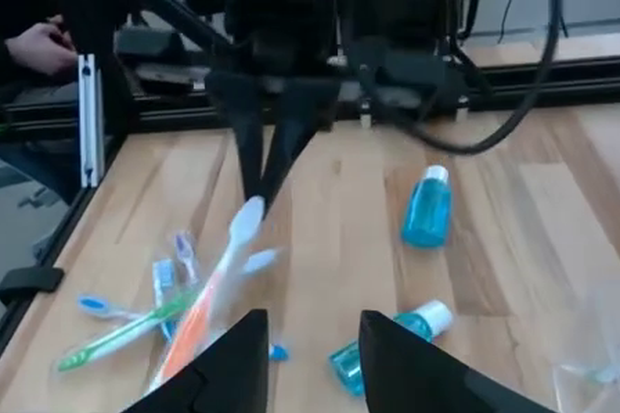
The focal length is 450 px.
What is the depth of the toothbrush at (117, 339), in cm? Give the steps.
Actual span ≈ 11.3 cm
Endpoints: (62, 371), (196, 294)
Apparent span = √((196 - 62)² + (371 - 294)²) = 155 px
Distance = focal length · actual span / apparent span = 450 · 11.3 / 155 = 32.8 cm
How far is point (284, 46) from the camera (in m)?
0.245
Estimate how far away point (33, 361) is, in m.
0.359
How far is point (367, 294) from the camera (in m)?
0.361
